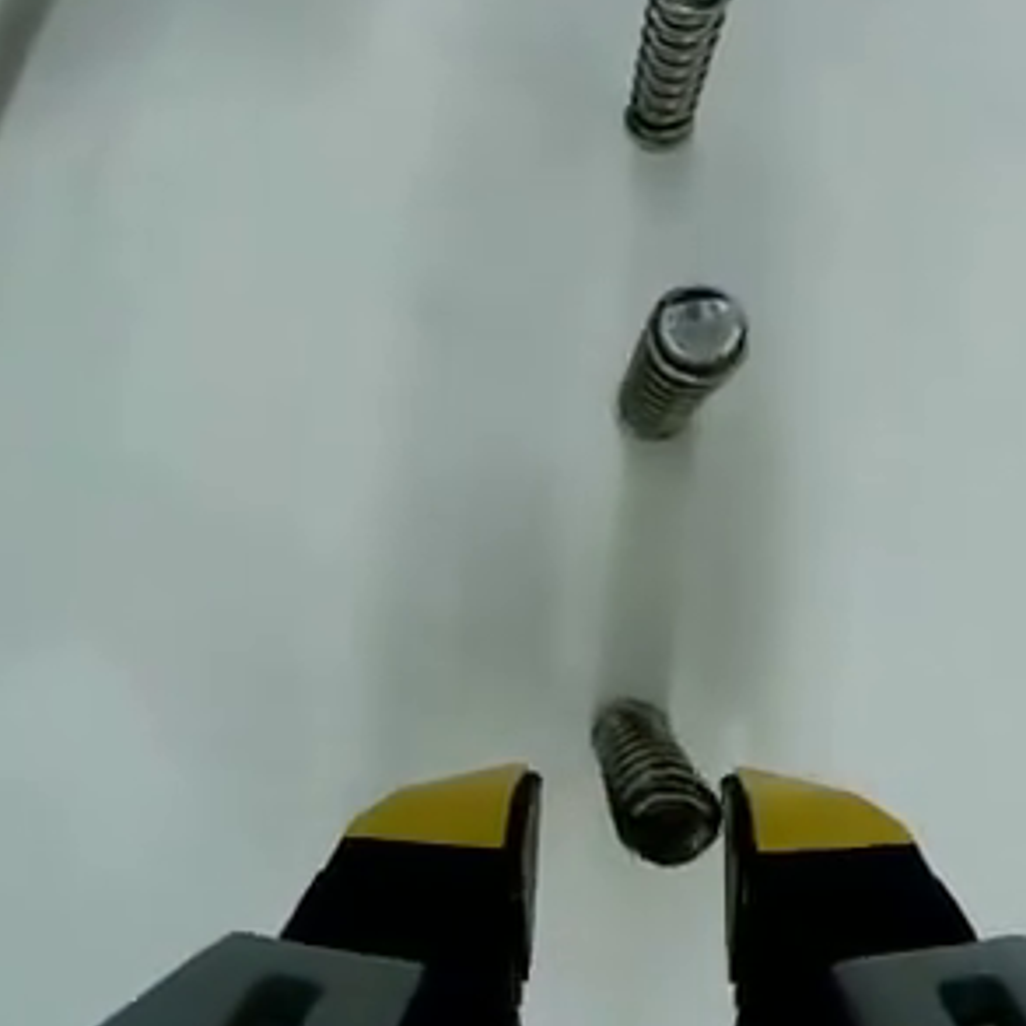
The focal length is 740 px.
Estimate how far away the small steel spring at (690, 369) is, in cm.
10.5
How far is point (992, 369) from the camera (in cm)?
17.1
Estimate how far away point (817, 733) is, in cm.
15.6
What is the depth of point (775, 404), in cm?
16.5
